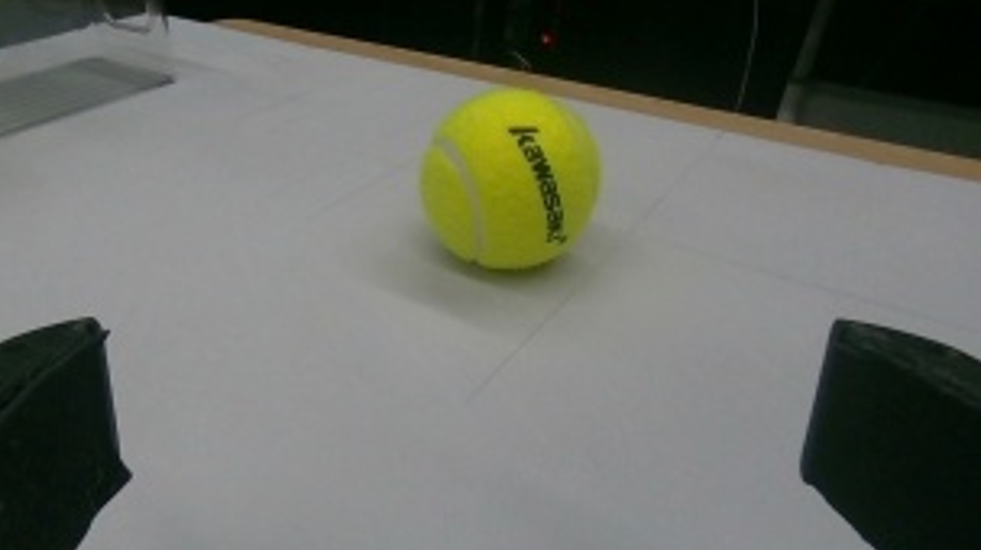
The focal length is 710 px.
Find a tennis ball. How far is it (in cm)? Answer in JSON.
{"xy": [513, 156], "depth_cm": 23.6}
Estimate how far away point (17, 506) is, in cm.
6.7
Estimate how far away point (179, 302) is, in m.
0.258
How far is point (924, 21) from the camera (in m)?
1.286
